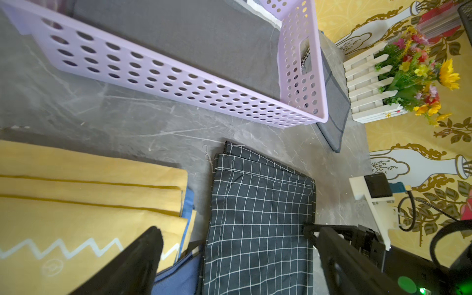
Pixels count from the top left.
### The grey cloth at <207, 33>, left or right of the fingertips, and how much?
left 4.1 cm

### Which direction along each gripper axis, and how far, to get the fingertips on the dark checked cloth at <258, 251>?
right 2.9 cm, down 14.6 cm and forward 8.2 cm

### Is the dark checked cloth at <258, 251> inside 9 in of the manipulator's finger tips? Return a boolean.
true

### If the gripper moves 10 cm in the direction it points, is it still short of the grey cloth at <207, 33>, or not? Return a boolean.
true

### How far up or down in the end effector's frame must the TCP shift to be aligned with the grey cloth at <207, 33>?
up 11.2 cm

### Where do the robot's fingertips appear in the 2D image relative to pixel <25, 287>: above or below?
above

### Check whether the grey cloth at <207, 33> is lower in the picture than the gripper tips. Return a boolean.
false

